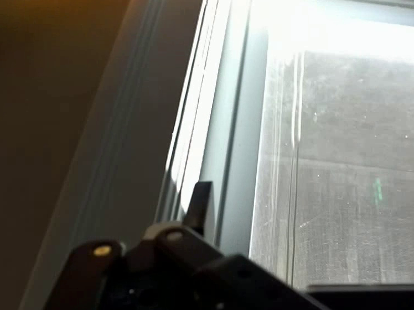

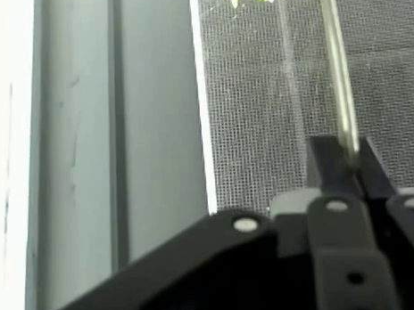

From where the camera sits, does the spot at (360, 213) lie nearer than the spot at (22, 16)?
Yes
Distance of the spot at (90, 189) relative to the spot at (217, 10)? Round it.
Approximately 9 centimeters
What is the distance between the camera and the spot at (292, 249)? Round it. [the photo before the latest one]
Approximately 45 centimeters
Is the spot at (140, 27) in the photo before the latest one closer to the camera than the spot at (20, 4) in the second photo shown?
No
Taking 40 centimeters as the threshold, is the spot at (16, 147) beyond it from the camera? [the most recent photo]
No
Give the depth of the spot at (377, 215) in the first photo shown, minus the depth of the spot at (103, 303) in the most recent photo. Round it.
36 centimeters
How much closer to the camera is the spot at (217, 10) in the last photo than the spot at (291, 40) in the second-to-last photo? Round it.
28 centimeters
